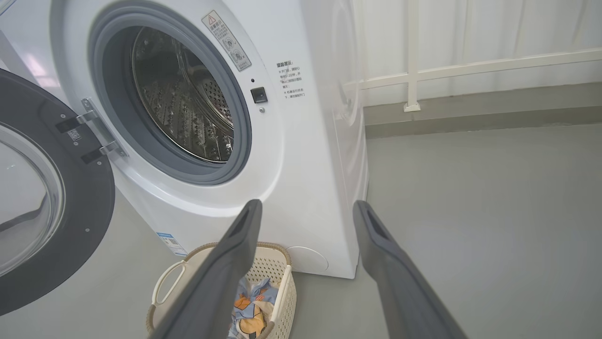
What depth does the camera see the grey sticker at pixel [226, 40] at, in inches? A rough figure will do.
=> The depth is 12 in.
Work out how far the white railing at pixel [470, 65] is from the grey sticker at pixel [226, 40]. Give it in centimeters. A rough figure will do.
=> Close to 110 cm.
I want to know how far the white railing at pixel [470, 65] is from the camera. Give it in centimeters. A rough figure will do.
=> 96 cm, roughly.
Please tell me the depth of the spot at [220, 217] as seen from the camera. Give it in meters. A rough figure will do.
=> 0.54 m.
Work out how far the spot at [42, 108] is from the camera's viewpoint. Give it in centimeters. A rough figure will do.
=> 40 cm or so.
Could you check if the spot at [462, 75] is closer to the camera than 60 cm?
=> Nope
